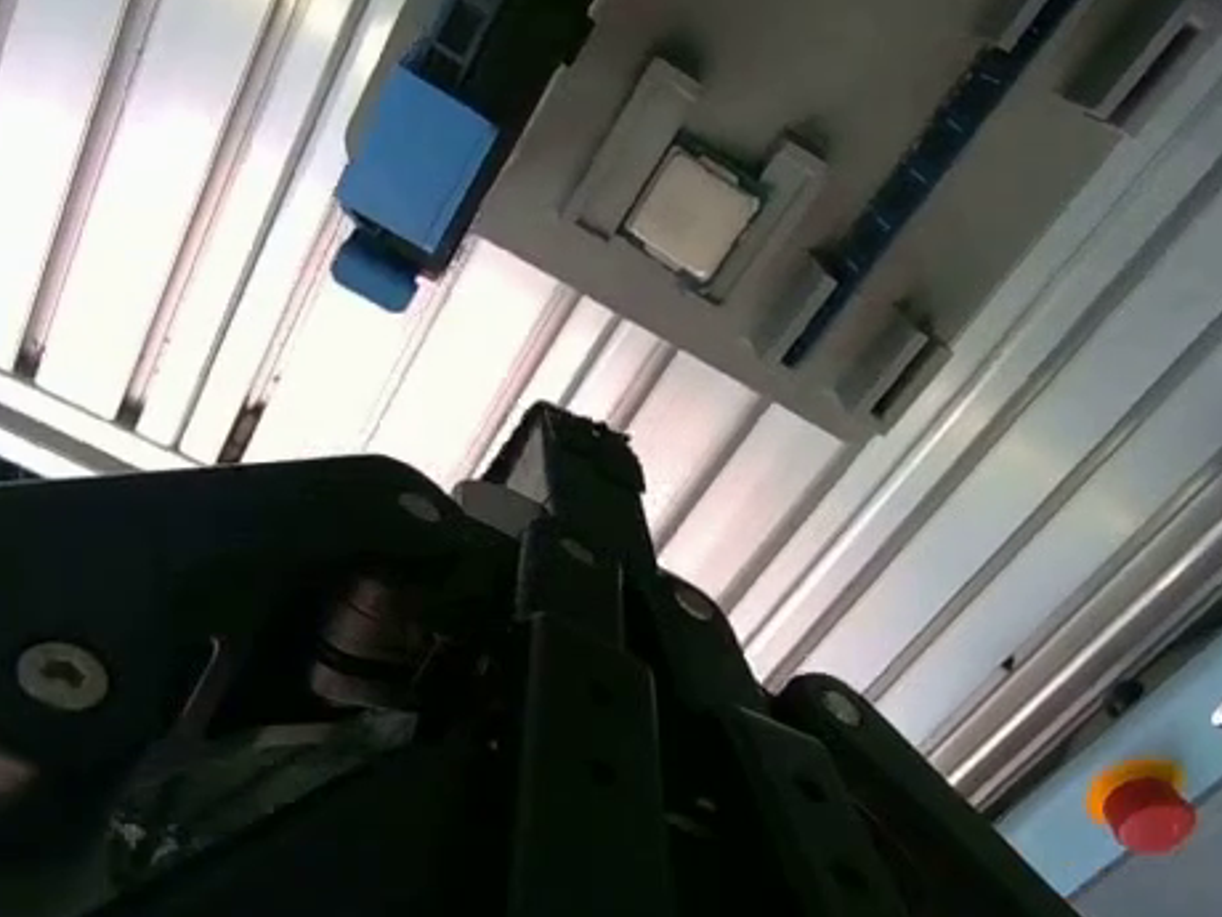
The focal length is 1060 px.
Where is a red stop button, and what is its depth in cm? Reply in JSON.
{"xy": [1148, 814], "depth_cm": 39.7}
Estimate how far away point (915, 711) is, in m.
0.450
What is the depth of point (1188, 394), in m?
0.370
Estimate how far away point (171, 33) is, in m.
0.325
